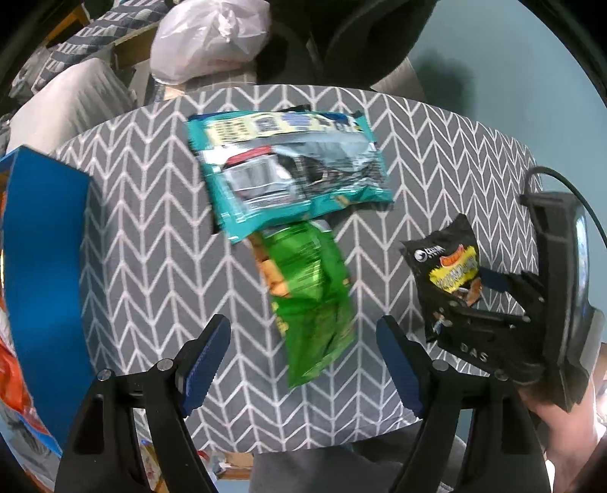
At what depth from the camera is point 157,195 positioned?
0.172 meters

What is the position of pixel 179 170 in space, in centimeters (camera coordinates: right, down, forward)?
(-10.7, -7.4, 17.4)

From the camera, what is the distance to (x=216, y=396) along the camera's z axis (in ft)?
0.592

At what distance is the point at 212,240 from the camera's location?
0.180 metres

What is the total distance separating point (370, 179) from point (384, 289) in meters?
0.096

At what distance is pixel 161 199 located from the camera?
0.566 feet

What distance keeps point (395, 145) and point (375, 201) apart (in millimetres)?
67

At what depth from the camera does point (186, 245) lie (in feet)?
0.580

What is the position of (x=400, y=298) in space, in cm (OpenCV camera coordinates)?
(9.1, 4.0, 20.1)

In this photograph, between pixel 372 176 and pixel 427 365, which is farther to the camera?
pixel 372 176

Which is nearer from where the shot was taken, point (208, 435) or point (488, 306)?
point (208, 435)

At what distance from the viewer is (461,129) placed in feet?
0.687

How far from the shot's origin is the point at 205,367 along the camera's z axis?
0.262ft

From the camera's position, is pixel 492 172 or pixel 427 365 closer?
pixel 427 365

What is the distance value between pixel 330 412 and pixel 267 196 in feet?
0.681

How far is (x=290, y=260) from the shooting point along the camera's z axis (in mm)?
138

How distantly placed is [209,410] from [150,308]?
0.373 ft

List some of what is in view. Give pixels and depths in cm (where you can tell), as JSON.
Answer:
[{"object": "green pack", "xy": [308, 296], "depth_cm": 13.8}, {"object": "round table", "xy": [436, 152], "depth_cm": 20.4}, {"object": "tied plastic bag", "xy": [209, 38]}]
